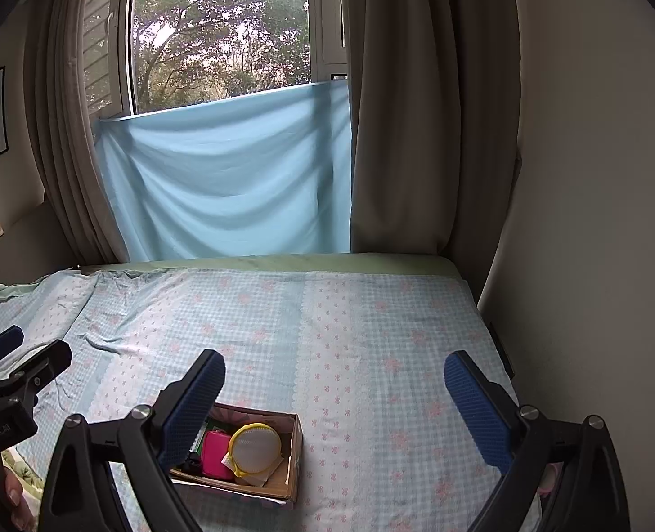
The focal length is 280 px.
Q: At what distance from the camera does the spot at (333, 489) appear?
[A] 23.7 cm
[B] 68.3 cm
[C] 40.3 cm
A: [C] 40.3 cm
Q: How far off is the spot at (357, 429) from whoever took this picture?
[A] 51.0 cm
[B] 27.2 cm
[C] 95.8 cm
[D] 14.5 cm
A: [A] 51.0 cm
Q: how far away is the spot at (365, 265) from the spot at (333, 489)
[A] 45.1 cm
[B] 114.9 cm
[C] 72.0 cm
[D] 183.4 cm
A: [C] 72.0 cm
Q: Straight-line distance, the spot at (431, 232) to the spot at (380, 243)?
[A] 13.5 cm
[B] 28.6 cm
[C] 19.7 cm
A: [C] 19.7 cm
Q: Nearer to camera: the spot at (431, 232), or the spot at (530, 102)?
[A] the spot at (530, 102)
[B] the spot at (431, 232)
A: [A] the spot at (530, 102)
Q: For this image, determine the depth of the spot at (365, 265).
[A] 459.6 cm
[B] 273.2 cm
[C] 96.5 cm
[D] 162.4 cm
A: [C] 96.5 cm
